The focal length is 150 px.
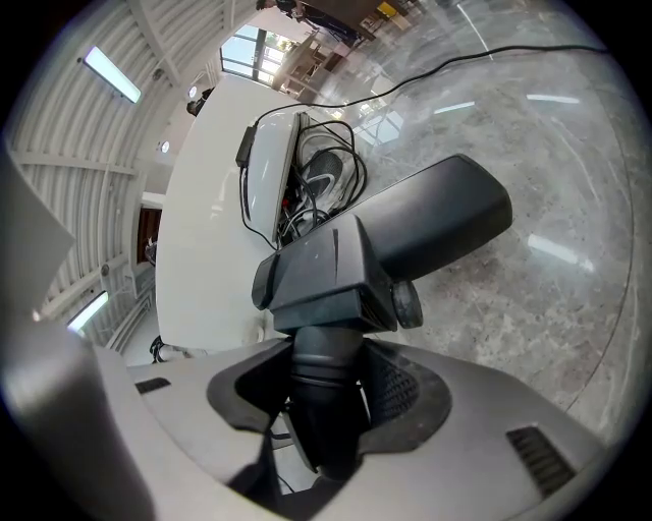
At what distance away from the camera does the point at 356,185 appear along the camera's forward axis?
12.02 inches

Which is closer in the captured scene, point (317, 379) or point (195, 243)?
point (317, 379)

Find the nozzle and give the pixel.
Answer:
(408, 239)

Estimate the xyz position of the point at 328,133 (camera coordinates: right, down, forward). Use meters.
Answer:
(0.000, -0.264, 0.257)

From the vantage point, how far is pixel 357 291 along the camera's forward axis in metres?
0.070

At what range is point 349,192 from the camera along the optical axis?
0.329 m

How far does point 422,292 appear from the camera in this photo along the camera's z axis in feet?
0.518

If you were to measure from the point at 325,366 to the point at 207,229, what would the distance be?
71.0 cm

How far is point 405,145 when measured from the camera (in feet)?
0.691

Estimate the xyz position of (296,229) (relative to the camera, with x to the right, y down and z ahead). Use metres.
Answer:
(-0.070, -0.077, 0.334)

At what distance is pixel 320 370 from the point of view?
7.1cm

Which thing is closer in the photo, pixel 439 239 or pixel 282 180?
pixel 439 239

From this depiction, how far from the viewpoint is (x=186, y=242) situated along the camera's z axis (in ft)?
1.657

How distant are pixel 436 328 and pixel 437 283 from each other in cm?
4.8

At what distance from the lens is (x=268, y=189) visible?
0.332 m

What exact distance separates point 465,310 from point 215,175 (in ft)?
2.618

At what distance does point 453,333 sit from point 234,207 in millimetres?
742

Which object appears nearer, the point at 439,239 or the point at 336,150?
the point at 439,239
